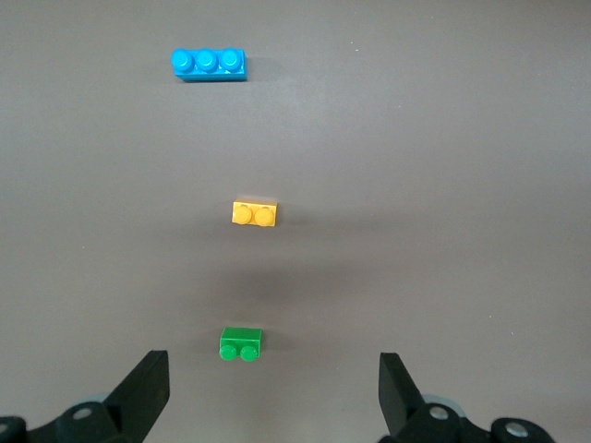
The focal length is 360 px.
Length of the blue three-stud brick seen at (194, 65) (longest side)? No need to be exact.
Approx. 94 millimetres
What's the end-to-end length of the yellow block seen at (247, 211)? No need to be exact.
Approx. 61 millimetres
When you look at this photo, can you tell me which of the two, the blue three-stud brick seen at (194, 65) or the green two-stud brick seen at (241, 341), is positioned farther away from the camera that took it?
The green two-stud brick
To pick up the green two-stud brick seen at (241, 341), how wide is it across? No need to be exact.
Approx. 43 millimetres
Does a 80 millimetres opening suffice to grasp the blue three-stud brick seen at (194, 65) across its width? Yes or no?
Yes
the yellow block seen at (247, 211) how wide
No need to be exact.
Approx. 34 millimetres
